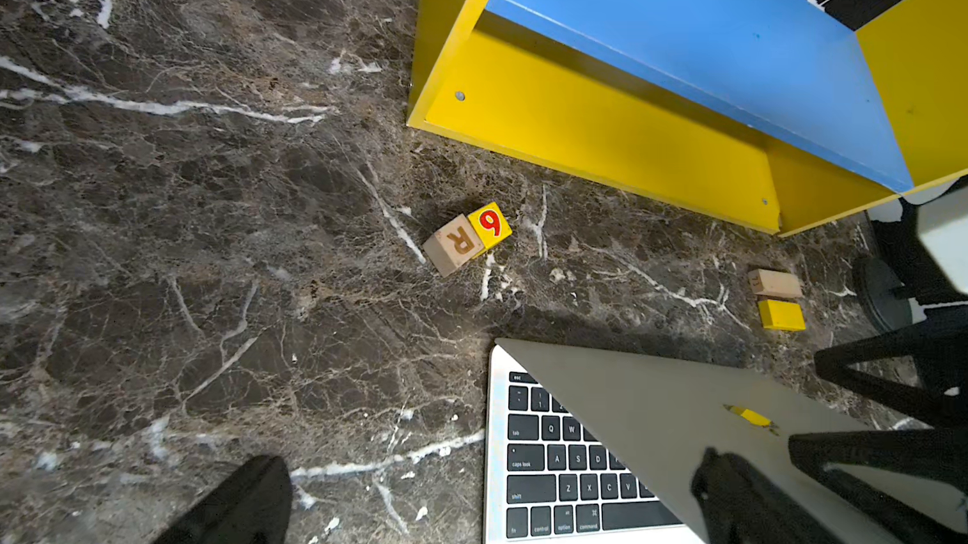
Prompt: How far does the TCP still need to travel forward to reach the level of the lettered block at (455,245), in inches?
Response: 8.4 in or so.

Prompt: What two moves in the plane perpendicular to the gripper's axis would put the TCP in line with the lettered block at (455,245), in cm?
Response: You'd move 2.8 cm to the left and 6.4 cm down.

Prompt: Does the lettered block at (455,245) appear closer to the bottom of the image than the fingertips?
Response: No.

